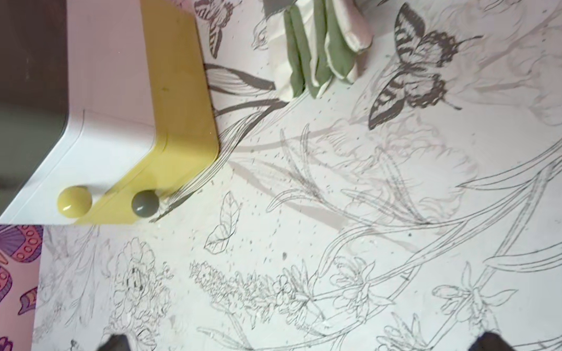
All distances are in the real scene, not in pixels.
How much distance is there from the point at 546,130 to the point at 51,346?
74.7 cm

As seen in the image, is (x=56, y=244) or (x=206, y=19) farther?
(x=56, y=244)

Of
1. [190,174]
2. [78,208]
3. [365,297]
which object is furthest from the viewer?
[190,174]

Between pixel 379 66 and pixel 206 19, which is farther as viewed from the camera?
pixel 206 19

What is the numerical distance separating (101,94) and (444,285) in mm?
295

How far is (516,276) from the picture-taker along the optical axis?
0.194 metres

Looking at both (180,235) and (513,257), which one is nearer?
(513,257)

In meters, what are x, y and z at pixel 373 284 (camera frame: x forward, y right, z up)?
(0.253, 0.067, -0.072)

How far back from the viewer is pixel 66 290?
2.030 feet

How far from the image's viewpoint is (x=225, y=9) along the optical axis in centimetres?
40.5

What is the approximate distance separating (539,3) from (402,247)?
16.5 centimetres

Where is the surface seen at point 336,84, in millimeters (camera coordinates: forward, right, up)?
(290, 47, 72)

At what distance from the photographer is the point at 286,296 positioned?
305 millimetres

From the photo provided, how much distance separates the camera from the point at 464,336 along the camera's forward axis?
21.0 cm

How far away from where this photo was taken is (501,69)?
208mm

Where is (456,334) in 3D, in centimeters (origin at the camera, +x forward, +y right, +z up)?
(21.3, 10.7, -8.9)

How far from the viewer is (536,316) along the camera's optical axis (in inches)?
7.37

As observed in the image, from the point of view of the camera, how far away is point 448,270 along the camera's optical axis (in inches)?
8.64

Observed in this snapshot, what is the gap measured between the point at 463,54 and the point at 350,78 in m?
0.079

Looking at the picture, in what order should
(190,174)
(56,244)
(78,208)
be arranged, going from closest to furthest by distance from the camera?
(78,208) < (190,174) < (56,244)

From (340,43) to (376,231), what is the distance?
0.131m

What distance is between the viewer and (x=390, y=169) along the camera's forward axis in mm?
252

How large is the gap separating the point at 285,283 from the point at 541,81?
23.1 cm
